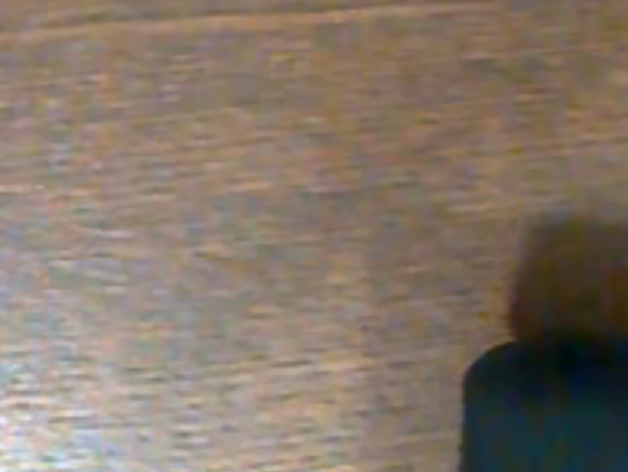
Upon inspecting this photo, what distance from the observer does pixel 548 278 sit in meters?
0.16

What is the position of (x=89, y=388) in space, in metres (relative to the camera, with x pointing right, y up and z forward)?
(-0.033, -0.024, 0.176)

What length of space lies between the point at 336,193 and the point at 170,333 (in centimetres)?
3.4

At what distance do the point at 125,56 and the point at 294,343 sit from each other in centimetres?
4.9

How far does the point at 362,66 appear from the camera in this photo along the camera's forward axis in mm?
156

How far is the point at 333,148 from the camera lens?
160mm

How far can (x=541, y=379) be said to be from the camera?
0.539 ft

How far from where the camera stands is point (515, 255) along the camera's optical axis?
0.531 ft

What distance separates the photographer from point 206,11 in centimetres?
15.6

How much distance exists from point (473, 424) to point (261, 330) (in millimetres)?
36

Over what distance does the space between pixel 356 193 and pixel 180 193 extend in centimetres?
2.6

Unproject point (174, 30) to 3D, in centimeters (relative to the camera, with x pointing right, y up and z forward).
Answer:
(-1.9, 2.9, 15.7)

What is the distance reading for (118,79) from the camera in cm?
16.1

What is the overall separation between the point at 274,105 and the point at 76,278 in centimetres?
4.0

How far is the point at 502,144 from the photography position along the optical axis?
0.515 feet

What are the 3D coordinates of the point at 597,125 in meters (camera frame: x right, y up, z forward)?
(0.042, 0.017, 0.154)

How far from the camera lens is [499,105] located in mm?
155
